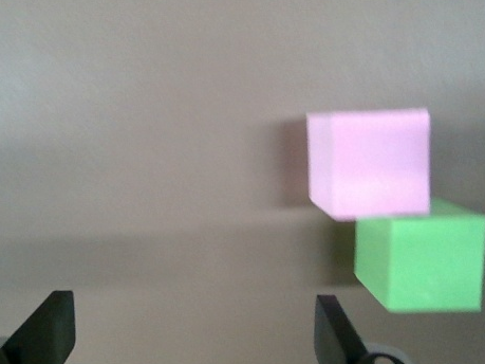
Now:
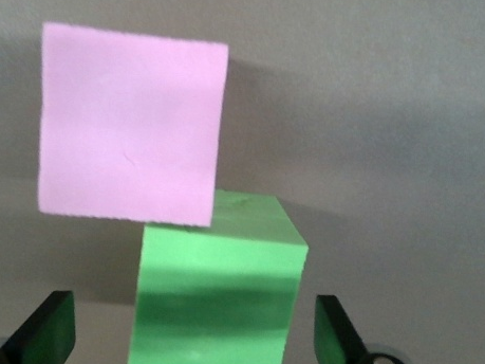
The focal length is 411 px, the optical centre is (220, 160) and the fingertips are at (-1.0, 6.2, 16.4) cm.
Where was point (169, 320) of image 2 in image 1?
[411, 275]
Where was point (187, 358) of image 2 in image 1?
[423, 298]
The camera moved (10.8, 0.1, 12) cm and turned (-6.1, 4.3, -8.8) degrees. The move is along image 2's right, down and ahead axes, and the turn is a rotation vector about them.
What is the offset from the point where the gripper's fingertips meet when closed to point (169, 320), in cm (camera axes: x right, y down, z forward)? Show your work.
Match in image 1: (411, 275)
Lens distortion: small
Corrected for the turn = (411, 275) rotated by (6.1, -4.3, 8.8) degrees = (355, 250)
Shift in x = 355 - 169 = 186 px
Pixels from centre = 355 - 220 = 135 px
Depth = (focal length × move right - pixels from centre × move ahead) / shift = (411 × 10.8 - 135 × 12) / 186 = (4438.8 - 1620) / 186 = 2818.8 / 186 = 15.2 cm
Right of the camera = (x - centre x) × depth / focal length = (169 - 220) × 15.2 / 411 = -1.9 cm
Down from the camera = (y - centre y) × depth / focal length = (320 - 160) × 15.2 / 411 = 5.9 cm
From the fingertips = (right, down, depth) - fingertips = (-1.9, 5.9, 15.2) - (-1.0, 6.2, 16.4) = (-0.9, -0.3, -1.2) cm
Between the fingers? yes
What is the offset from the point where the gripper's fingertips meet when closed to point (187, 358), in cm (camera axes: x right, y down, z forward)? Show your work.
Match in image 1: (423, 298)
Lens distortion: small
Corrected for the turn = (423, 298) rotated by (6.1, -4.3, 8.8) degrees = (362, 273)
Shift in x = 362 - 187 = 175 px
Pixels from centre = 362 - 220 = 142 px
Depth = (focal length × move right - pixels from centre × move ahead) / shift = (411 × 10.8 - 142 × 12) / 175 = (4438.8 - 1704) / 175 = 2734.8 / 175 = 15.6 cm
Right of the camera = (x - centre x) × depth / focal length = (187 - 220) × 15.6 / 411 = -1.3 cm
Down from the camera = (y - centre y) × depth / focal length = (358 - 160) × 15.6 / 411 = 7.5 cm
From the fingertips = (right, down, depth) - fingertips = (-1.3, 7.5, 15.6) - (-1.0, 6.2, 16.4) = (-0.3, 1.3, -0.8) cm
Between the fingers? maybe
